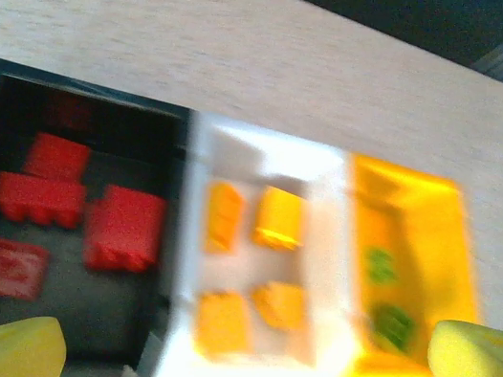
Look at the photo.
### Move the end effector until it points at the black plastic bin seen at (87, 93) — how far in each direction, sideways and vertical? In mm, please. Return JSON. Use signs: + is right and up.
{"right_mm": -94, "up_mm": 31}

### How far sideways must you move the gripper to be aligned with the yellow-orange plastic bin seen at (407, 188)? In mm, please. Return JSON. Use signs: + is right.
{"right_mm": 140}

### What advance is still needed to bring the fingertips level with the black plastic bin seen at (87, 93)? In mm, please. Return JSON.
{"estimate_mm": 155}

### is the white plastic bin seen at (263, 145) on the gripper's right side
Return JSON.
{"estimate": true}

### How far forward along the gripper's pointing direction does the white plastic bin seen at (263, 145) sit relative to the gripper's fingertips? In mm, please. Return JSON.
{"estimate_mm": 189}

